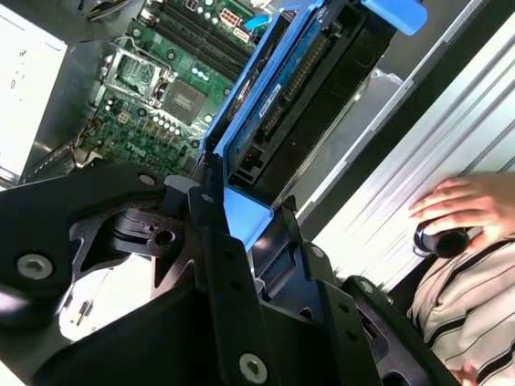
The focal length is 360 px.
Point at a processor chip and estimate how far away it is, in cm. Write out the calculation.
Position in the image: (183, 100)
Edge pixels: (167, 93), (198, 111)
Size in the image = √((198 - 167)² + (111 - 93)²) = 36 px
Actual size ≈ 4.1 cm
Distance from the camera = focal length × actual size / size in the image = 360 × 4.1 / 36 = 41.0 cm
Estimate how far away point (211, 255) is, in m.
0.087
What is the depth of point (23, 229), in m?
0.072
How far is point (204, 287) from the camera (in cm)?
8.1
